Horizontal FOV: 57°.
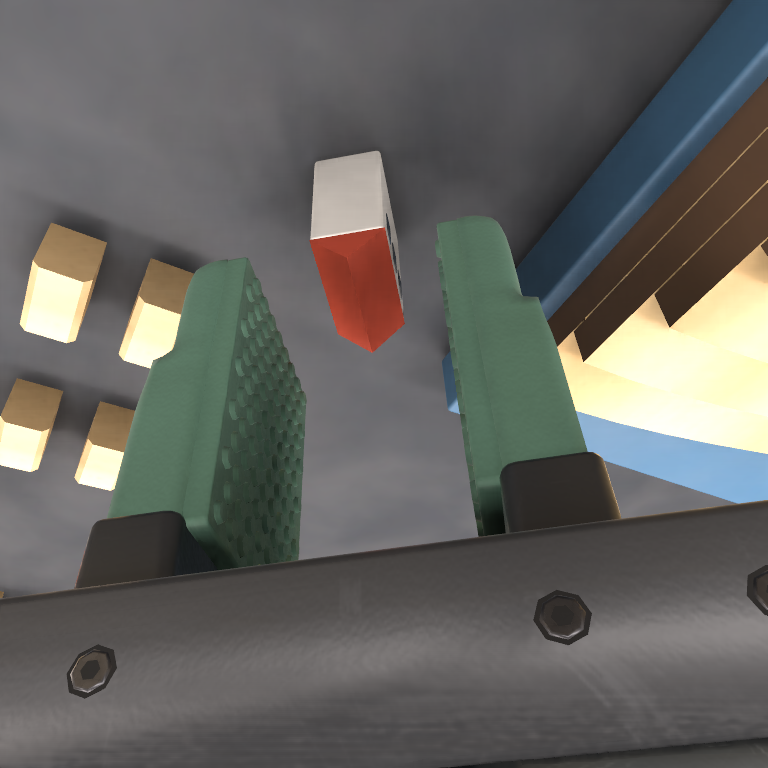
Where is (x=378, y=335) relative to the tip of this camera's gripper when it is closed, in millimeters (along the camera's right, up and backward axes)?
(3, -2, -10)

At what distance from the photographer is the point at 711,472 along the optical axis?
7.99 inches

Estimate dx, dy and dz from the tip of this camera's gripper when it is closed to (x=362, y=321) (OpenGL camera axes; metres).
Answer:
(0.000, 0.000, -0.005)

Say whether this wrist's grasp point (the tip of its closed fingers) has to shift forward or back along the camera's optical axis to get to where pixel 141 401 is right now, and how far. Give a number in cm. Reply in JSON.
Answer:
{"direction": "back", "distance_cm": 3.2}

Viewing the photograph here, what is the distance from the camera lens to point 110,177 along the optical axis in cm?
14.9

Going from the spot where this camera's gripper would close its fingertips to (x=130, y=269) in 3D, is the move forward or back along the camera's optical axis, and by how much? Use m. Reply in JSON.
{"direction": "forward", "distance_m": 0.037}

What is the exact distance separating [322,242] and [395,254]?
0.024 meters

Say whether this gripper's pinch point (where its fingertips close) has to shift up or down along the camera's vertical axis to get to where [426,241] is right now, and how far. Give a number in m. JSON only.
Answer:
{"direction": "up", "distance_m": 0.021}

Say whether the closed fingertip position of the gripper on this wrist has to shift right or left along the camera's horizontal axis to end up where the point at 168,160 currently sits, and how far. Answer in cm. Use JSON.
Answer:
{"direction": "left", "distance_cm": 4.1}

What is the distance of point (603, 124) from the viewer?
0.145m

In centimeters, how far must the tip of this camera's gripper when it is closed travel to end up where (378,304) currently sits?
0.7

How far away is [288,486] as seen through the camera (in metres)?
0.121

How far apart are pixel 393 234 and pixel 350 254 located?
29 mm

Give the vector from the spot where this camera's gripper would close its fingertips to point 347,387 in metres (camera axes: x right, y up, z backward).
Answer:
(-0.007, -0.013, -0.070)

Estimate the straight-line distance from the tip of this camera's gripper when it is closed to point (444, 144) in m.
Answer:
0.044

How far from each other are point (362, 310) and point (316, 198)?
0.025 meters

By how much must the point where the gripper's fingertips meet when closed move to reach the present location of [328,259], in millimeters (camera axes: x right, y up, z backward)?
(-6, 11, 2)

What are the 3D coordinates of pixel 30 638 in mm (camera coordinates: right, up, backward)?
(-35, -25, -69)

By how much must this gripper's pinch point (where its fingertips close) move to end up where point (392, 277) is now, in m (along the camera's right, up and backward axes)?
(0.005, 0.009, -0.005)

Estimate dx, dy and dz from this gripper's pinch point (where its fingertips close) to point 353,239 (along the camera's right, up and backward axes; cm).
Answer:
(-0.2, 1.4, 0.4)
